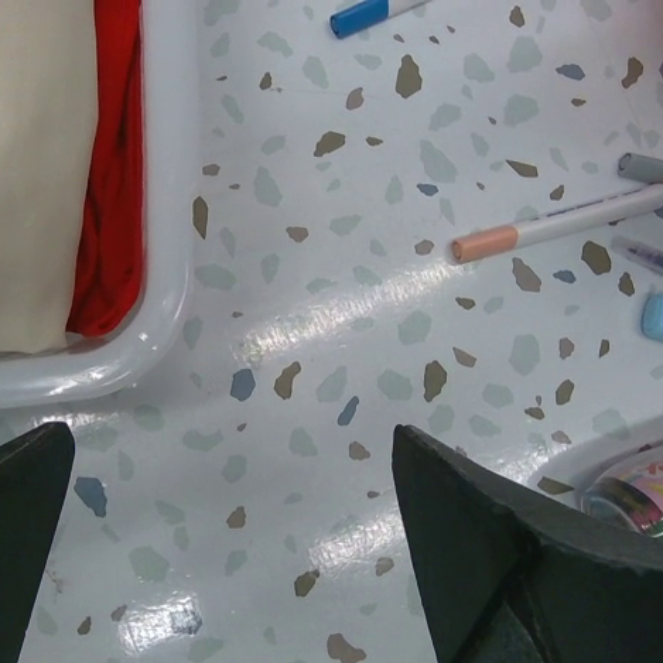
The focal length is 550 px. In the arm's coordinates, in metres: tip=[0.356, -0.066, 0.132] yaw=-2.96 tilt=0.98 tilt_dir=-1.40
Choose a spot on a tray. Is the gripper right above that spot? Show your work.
Tray: pixel (160, 212)
Where the gripper would land: (236, 429)
Error right in the picture ≈ -0.024 m
Error up in the picture ≈ 0.069 m
Picture right, in the arm's axes = (cos(yaw), sin(yaw)) = (cos(-2.96), sin(-2.96)) = (-0.984, -0.181)
Picture up, in the arm's axes = (-sin(yaw), cos(yaw)) = (0.181, -0.984)
Move = error right × picture right + error up × picture up = -0.024 × (-0.984, -0.181) + 0.069 × (0.181, -0.984) = (0.036, -0.064) m
Goal = tip + move = (0.356, -0.066) + (0.036, -0.064) = (0.392, -0.130) m
Length of the move = √(0.036² + (-0.064)²) = 0.073 m
Lined up (within 0.02 m)? 0.073 ≥ 0.02, so no
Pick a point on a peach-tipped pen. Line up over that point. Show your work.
Peach-tipped pen: pixel (563, 225)
Where the gripper would land: (236, 429)
Error right in the picture ≈ 0.166 m
Error up in the picture ≈ 0.104 m
Picture right, in the arm's axes = (cos(yaw), sin(yaw)) = (cos(-2.96), sin(-2.96)) = (-0.984, -0.181)
Picture up, in the arm's axes = (-sin(yaw), cos(yaw)) = (0.181, -0.984)
Move = error right × picture right + error up × picture up = 0.166 × (-0.984, -0.181) + 0.104 × (0.181, -0.984) = (-0.145, -0.132) m
Goal = tip + move = (0.356, -0.066) + (-0.145, -0.132) = (0.211, -0.198) m
Length of the move = √((-0.145)² + (-0.132)²) = 0.196 m
Lined up already (within 0.02 m)? 0.196 ≥ 0.02, so no
